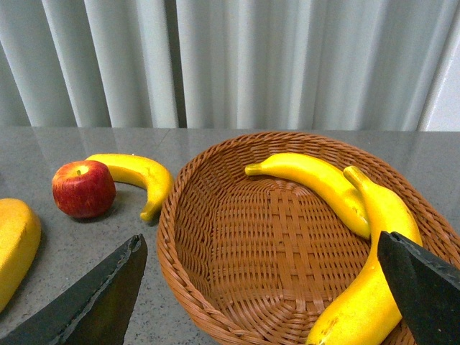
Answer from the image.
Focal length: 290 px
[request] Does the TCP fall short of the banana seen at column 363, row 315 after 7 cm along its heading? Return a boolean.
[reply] False
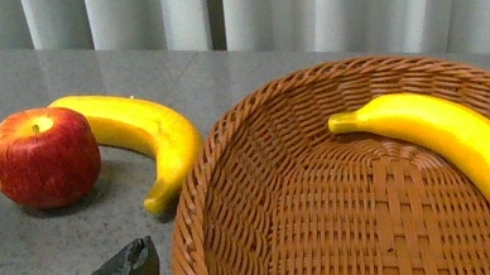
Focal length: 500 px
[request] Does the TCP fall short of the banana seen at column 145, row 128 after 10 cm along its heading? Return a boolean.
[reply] True
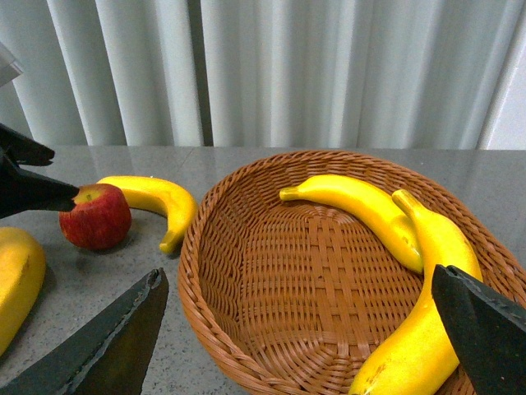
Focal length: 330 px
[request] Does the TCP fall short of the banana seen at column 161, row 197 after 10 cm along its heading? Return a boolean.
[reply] True
